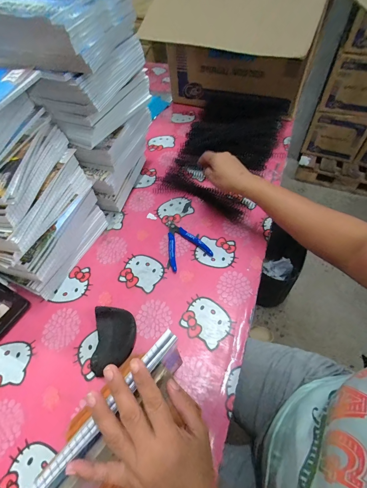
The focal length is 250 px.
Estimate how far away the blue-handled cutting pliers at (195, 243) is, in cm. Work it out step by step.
Edge pixels: (174, 223), (174, 272)
True size parallel to the image plane ≈ 10.3 cm
Size in pixels = 272 − 223 = 49 px
Depth = focal length × true size ÷ size in pixels = 250 × 10.3 ÷ 49 = 52.6 cm
